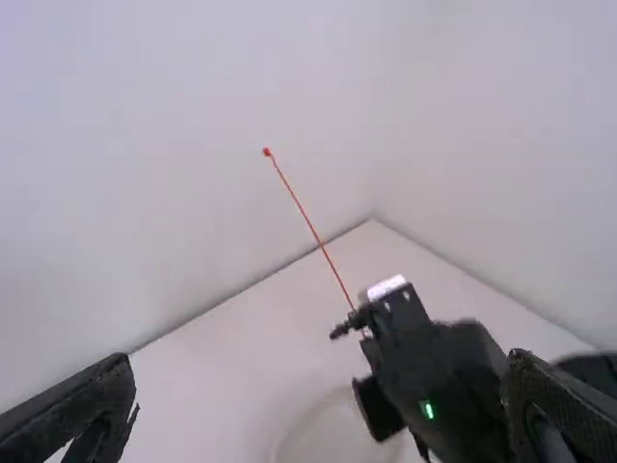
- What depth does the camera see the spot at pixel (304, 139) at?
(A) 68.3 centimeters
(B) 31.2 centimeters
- (A) 68.3 centimeters
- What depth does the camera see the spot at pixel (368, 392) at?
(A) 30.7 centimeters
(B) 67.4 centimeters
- (A) 30.7 centimeters
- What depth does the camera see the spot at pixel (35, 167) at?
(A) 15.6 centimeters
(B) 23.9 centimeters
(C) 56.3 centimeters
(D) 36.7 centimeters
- (D) 36.7 centimeters
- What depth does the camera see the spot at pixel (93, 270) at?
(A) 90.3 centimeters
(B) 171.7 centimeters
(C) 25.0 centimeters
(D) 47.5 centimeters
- (D) 47.5 centimeters
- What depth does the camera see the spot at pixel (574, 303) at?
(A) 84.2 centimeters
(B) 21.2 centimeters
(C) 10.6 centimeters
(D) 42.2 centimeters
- (A) 84.2 centimeters
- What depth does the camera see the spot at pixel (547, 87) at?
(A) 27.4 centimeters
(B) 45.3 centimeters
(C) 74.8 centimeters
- (C) 74.8 centimeters
